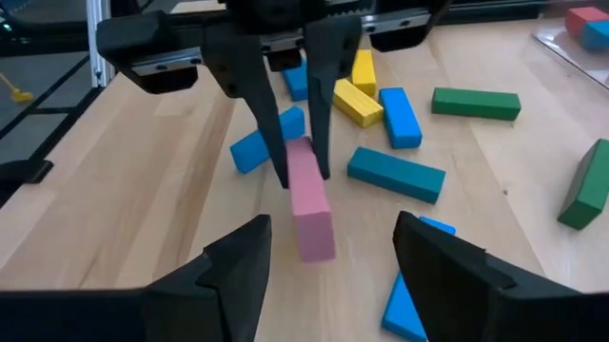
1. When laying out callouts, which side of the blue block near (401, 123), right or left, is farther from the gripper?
right
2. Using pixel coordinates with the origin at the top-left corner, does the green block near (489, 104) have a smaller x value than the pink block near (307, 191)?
no
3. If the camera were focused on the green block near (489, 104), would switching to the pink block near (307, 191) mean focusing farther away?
no
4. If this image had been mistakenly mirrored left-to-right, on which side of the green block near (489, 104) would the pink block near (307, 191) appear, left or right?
right
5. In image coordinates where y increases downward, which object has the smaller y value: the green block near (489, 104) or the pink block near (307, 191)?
the green block
